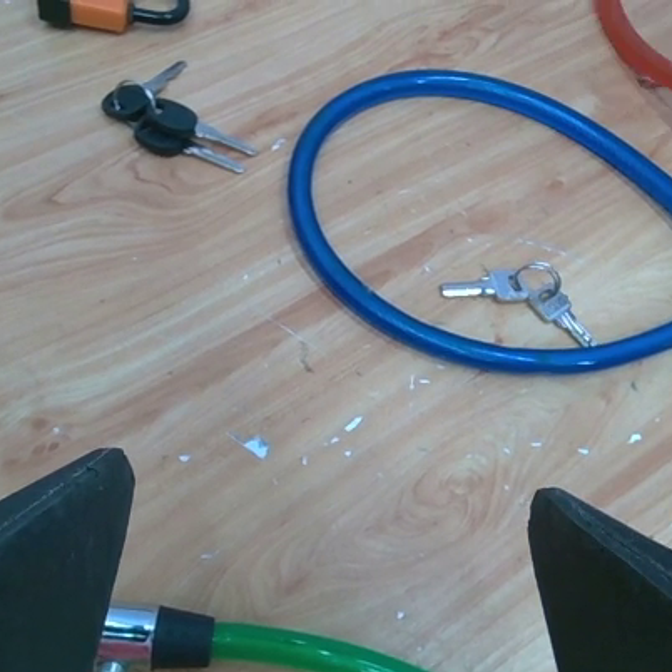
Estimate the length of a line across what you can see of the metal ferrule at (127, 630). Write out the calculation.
Physical span ~ 1.7 cm
Endpoints: (125, 661), (130, 608)
Apparent span = sqrt((130 - 125)**2 + (661 - 608)**2) = 53 px
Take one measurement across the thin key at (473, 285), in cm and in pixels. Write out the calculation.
Physical span ~ 3.8 cm
Endpoints: (442, 285), (520, 285)
Apparent span = 520 - 442 = 78 px
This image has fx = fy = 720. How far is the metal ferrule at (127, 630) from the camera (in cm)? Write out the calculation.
Depth = focal length * physical span / apparent span = 720 * 1.7 / 53 = 23.1 cm
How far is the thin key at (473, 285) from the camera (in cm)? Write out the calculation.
Depth = focal length * physical span / apparent span = 720 * 3.8 / 78 = 35.1 cm
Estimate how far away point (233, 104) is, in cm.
36.3
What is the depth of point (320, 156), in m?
0.356
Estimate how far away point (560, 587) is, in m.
0.128
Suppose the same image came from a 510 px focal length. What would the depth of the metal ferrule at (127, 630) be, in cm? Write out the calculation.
Depth = focal length * physical span / apparent span = 510 * 1.7 / 53 = 16.4 cm
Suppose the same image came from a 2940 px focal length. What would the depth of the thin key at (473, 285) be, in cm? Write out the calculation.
Depth = focal length * physical span / apparent span = 2940 * 3.8 / 78 = 143.2 cm
